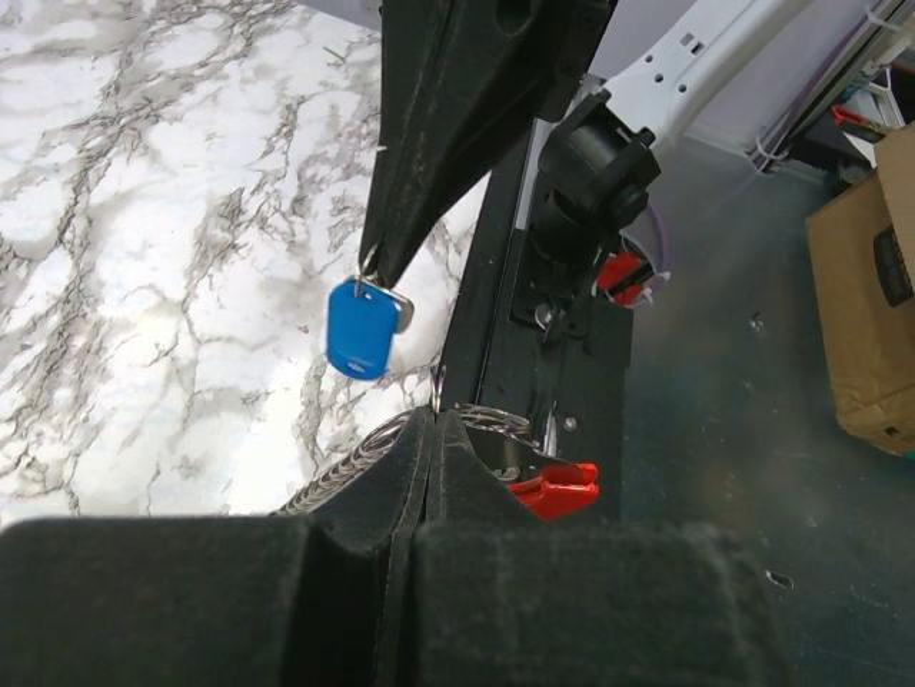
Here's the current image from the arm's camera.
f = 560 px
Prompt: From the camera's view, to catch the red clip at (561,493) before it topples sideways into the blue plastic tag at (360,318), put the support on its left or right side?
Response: Left.

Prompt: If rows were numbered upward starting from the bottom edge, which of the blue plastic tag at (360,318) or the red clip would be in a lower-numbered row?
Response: The red clip.

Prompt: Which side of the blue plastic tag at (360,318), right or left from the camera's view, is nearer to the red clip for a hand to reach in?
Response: Right.

